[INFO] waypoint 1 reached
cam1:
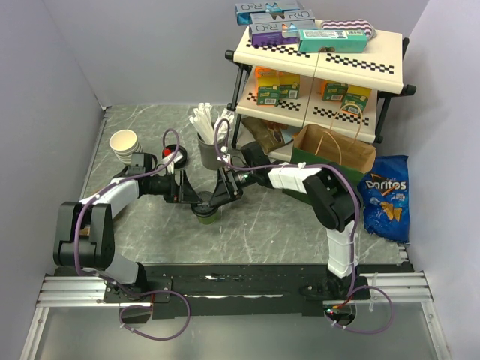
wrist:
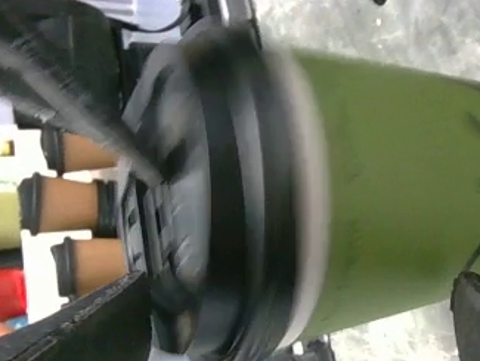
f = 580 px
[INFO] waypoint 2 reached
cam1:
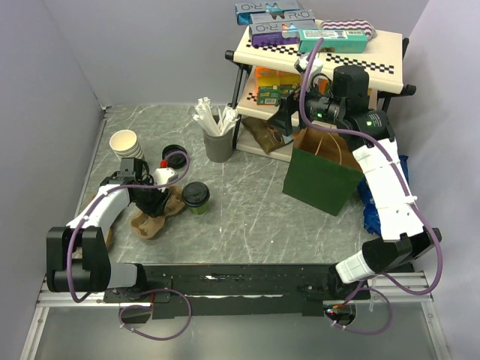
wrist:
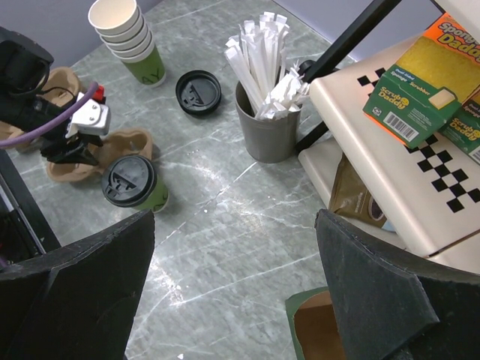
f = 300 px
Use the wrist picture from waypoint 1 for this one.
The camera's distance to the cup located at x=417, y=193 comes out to 0.131 m.
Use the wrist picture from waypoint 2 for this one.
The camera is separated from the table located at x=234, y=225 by 0.545 m.
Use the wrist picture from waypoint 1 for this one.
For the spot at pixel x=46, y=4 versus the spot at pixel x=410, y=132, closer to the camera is the spot at pixel x=410, y=132.
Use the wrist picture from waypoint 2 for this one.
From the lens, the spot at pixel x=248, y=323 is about 0.486 m away.
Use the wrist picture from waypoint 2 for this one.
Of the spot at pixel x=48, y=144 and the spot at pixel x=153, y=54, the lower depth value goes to the spot at pixel x=48, y=144.
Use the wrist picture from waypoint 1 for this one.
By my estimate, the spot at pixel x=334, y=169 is 0.120 m from the camera.
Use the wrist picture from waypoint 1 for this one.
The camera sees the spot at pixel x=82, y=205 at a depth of 0.808 m.
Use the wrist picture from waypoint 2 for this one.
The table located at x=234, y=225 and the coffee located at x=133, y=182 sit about 0.192 m from each other.
